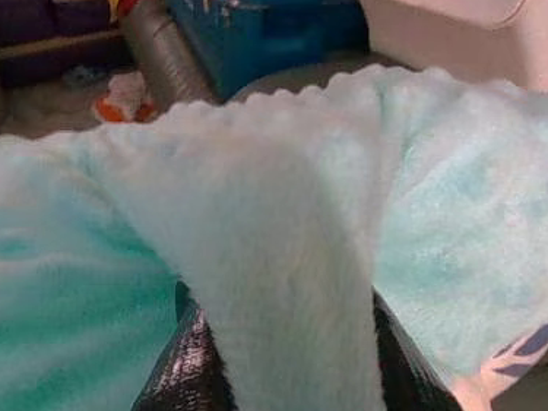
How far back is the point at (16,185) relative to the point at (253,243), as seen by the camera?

7.0cm more distance.

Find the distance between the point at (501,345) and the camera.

That's 13.1cm.

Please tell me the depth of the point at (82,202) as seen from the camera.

12.1cm from the camera.

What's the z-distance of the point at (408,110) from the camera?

It's roughly 13.2cm from the lens.

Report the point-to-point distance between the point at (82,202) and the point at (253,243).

It's about 6.4cm.

